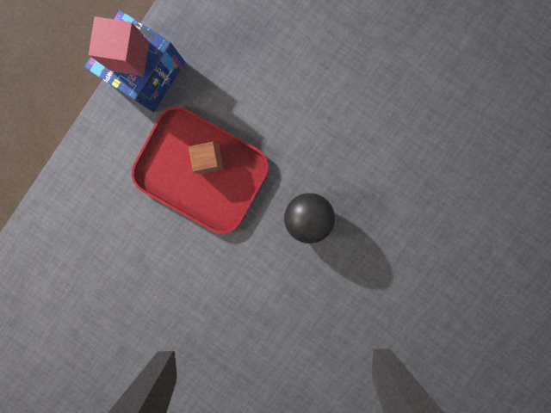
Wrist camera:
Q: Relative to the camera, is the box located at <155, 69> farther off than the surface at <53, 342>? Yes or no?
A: no
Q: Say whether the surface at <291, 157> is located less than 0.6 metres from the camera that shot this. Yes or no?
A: yes
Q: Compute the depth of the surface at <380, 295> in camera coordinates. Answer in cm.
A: Looks like 44.4 centimetres.
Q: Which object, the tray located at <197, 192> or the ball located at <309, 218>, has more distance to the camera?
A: That would be the tray.
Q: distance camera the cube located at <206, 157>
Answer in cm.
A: About 41.4 centimetres.
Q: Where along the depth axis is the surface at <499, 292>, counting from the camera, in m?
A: About 0.436 metres from the camera.
